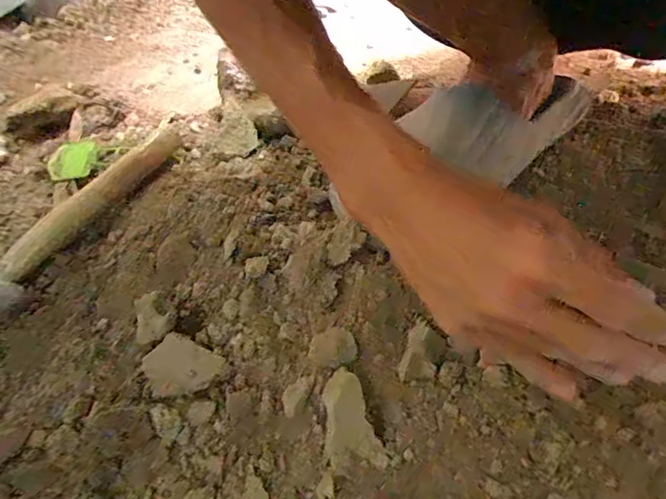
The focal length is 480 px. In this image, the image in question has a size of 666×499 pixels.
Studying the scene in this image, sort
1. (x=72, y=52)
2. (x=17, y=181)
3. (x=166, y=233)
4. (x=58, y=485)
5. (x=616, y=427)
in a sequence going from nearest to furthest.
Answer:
(x=616, y=427) < (x=58, y=485) < (x=166, y=233) < (x=17, y=181) < (x=72, y=52)

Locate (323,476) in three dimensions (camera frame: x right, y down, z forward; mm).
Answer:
(-6, 144, 311)

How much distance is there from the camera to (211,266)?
39.0 centimetres

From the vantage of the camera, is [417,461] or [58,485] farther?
[58,485]

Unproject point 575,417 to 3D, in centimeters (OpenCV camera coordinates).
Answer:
(14.7, 10.2, 29.3)

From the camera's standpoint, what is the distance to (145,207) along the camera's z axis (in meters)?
0.453

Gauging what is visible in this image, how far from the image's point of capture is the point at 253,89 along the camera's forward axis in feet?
1.783

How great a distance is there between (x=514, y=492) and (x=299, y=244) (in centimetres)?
22.0

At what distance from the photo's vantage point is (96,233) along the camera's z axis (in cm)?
43.9

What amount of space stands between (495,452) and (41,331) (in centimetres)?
34.3

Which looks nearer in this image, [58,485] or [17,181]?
[58,485]

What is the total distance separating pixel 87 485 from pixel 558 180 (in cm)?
44.3

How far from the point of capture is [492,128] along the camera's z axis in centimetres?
39.5

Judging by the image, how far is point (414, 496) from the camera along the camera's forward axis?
295 millimetres

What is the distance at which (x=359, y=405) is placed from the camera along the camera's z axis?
31.6 cm

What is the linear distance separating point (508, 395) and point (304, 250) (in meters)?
0.175

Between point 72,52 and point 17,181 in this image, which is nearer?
point 17,181

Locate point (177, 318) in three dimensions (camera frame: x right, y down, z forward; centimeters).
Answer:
(-11.6, 5.2, 36.4)

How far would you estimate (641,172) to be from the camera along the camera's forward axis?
0.420m

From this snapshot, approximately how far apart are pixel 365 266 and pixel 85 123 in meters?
0.396

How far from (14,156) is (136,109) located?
146 millimetres

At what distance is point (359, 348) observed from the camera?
33.5 cm

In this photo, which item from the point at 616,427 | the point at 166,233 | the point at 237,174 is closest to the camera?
the point at 616,427
